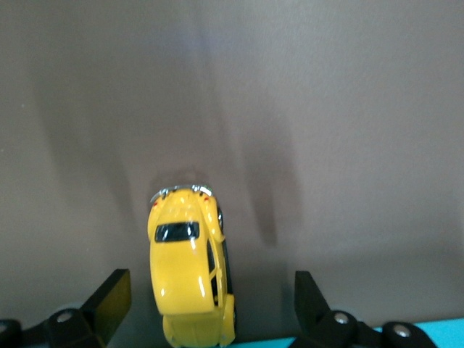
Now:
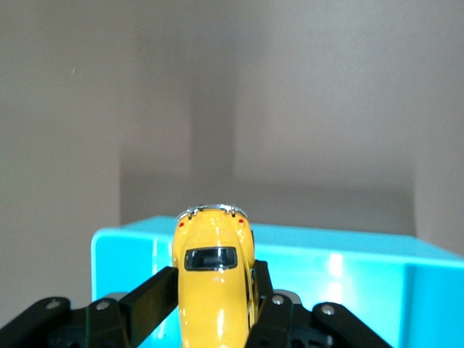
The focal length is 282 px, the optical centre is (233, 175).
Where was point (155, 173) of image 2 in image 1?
[48, 296]
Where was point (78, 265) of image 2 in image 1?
out of view
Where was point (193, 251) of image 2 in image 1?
moved
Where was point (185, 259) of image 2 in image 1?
moved
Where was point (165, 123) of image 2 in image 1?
[41, 216]
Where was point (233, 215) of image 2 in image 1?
moved
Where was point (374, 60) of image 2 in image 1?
[353, 45]
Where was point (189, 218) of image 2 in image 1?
moved
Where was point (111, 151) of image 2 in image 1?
out of view
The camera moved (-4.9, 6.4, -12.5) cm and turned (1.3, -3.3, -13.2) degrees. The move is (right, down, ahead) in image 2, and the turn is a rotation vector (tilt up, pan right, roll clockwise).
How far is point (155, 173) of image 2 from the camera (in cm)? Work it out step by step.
In image 1: (48, 296)
Lens distortion: small
Without the rotation = (48, 296) rotated by (-1.3, 3.3, 13.2) degrees = (47, 256)
Disparity in x = 47 − 155 = -108 px
Pixels from centre = 47 − 233 = -186 px
Depth = (focal length × move right − pixels from centre × move ahead) / disparity = (282 × (-4.9) − (-186) × (-12.5)) / (-108) = (-1381.8 − 2325) / (-108) = -3706.8 / (-108) = 34.3 cm
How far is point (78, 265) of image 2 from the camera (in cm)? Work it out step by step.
In image 1: out of view, so can't triangulate
Depth by eye ≈ 36.7 cm
